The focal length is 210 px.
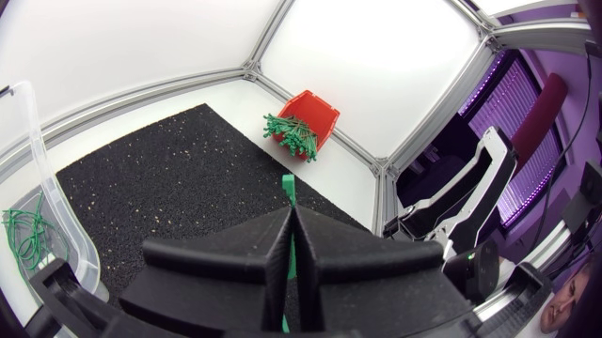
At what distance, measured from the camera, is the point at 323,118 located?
2.380ft

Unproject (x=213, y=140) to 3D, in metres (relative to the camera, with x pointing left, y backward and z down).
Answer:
(0.182, -0.472, -0.030)

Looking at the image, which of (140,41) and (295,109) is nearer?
(140,41)

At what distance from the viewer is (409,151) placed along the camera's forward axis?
74.9 centimetres

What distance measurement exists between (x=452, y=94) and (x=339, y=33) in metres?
0.487

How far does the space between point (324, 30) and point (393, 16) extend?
10.89 inches

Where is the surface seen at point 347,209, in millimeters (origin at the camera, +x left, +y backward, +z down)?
(-153, -560, 157)

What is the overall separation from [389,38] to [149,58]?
77.3cm

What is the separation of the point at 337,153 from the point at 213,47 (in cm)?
57.1

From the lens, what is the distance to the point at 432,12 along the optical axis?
0.530 m

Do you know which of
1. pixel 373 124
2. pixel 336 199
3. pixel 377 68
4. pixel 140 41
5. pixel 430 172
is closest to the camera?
pixel 140 41

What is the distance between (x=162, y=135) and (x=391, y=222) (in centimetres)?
58.8

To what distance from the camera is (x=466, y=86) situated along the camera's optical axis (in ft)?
1.849

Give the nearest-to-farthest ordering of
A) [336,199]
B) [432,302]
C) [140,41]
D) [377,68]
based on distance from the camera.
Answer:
1. [432,302]
2. [140,41]
3. [336,199]
4. [377,68]

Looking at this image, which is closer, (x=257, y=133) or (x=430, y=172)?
(x=257, y=133)

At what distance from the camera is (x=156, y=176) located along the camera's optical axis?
1.066 feet

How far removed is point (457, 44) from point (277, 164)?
31.19 inches

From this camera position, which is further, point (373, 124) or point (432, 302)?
point (373, 124)

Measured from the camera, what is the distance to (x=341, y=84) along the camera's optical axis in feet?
2.564

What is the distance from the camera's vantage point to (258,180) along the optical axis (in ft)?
1.496

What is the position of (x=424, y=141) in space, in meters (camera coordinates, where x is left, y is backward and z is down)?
(-0.508, -0.705, -0.046)

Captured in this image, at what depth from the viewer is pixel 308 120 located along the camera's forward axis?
745 mm

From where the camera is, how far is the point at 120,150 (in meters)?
0.309
